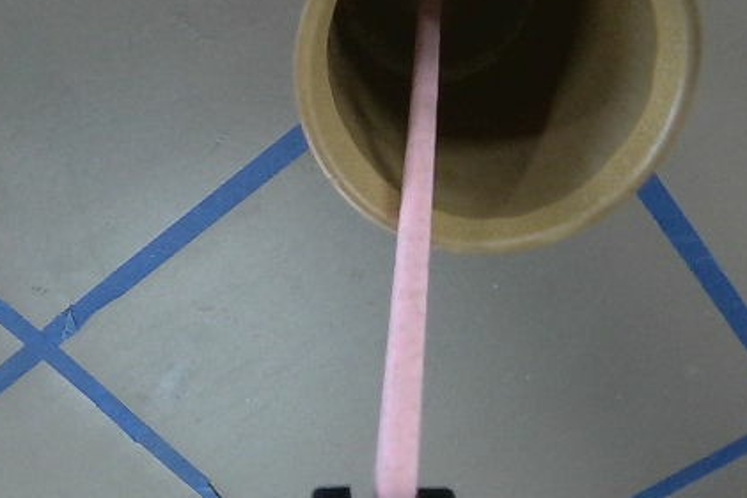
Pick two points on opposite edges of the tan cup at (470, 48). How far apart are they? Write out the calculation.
Actual size ≈ 8.0 cm
Edges: (306, 7), (685, 102)
Size in the image = √((685 − 306)² + (102 − 7)²) = 391 px
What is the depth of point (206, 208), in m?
0.322
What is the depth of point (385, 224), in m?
0.186
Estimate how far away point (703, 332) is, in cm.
34.4
